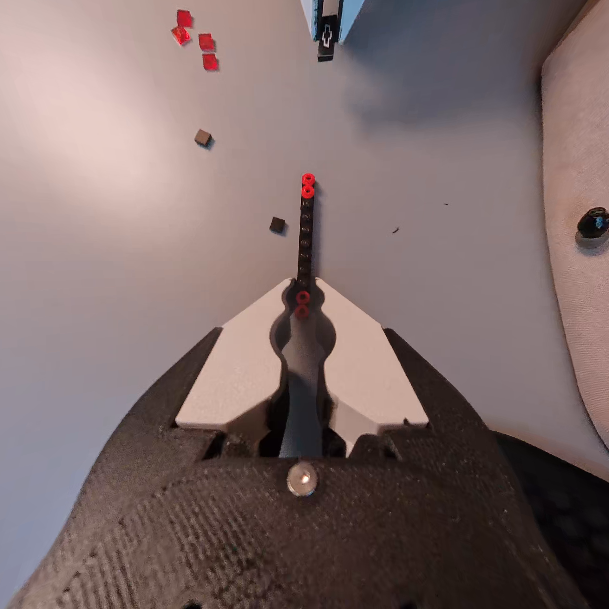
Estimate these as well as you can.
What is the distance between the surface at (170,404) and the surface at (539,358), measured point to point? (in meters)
0.204 m.
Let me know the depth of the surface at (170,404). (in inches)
2.7 in.
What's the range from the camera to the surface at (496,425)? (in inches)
6.1 in.
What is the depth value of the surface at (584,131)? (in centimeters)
14.1 cm.
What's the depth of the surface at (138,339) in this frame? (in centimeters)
14.9 cm.
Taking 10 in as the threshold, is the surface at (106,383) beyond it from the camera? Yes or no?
No.
